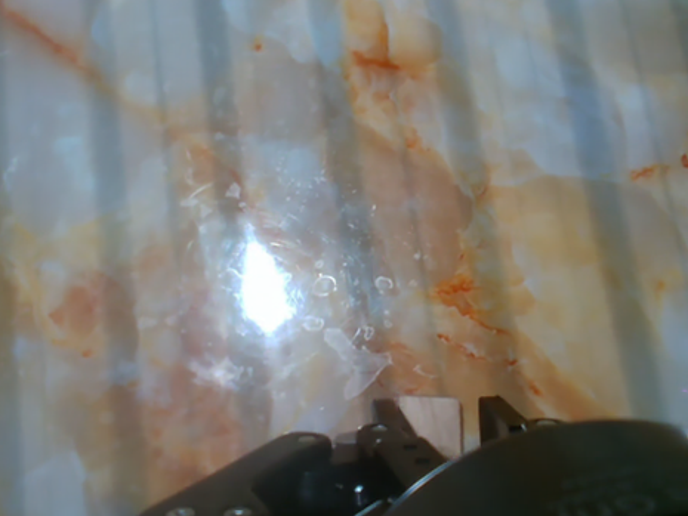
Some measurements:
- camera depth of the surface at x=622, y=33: 25.7 cm
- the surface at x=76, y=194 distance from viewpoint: 25.4 cm
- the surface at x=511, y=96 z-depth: 25.4 cm
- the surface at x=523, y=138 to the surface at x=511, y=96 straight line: 1.7 cm
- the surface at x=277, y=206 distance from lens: 25.1 cm
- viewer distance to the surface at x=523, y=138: 25.1 cm
